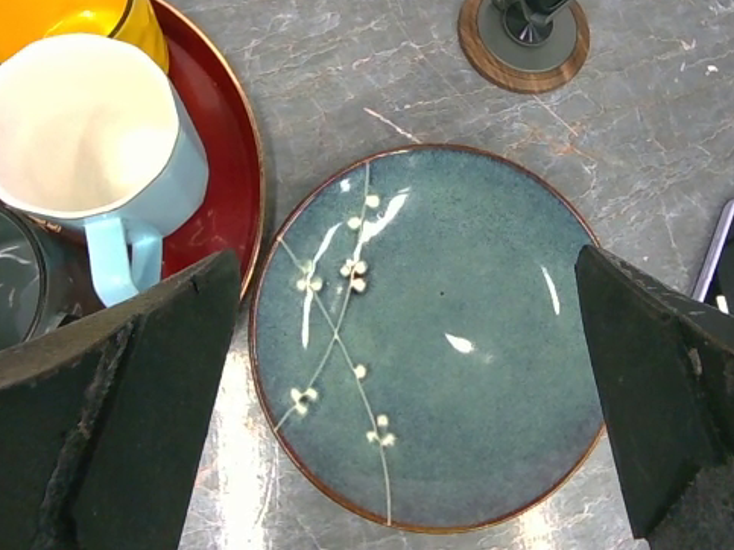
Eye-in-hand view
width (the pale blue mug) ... 75 mm
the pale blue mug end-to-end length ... 108 mm
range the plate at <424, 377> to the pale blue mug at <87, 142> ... 213 mm
